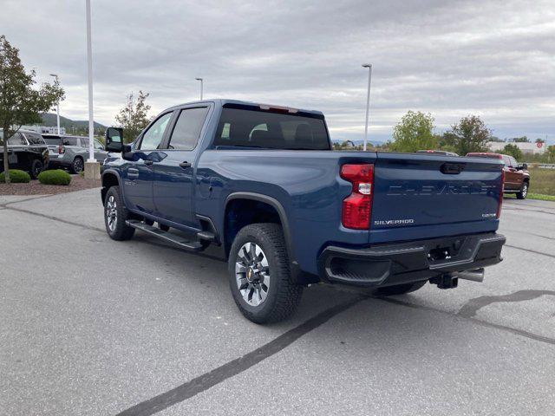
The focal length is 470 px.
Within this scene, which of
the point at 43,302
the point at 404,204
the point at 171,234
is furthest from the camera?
the point at 171,234

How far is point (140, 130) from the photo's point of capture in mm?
28188

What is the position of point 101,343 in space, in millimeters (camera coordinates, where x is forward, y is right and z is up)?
(3512, -1325, -1024)

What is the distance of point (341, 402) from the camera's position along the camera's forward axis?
111 inches

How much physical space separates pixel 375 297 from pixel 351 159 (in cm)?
219

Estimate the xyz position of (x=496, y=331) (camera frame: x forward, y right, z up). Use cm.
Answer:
(405, 190, -107)

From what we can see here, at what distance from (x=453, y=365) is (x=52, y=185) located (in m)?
14.9

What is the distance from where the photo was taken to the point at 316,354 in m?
3.48

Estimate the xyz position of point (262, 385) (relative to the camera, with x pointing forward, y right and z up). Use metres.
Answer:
(2.99, -0.10, -1.14)

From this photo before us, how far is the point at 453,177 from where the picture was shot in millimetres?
3633

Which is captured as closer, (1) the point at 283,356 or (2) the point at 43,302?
(1) the point at 283,356

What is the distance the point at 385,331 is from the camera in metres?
3.98

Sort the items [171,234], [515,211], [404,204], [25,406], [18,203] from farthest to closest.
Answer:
[515,211] → [18,203] → [171,234] → [404,204] → [25,406]

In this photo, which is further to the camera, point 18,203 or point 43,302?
point 18,203

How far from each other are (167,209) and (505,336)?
374 centimetres

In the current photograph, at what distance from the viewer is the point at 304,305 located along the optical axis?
15.0 feet

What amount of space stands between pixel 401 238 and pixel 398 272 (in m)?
0.25

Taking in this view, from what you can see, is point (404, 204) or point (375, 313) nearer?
point (404, 204)

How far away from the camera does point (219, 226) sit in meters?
4.49

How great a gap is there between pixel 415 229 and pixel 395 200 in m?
0.33

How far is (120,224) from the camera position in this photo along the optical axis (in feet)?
22.6

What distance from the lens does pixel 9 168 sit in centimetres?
1639

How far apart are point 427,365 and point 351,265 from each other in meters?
0.94
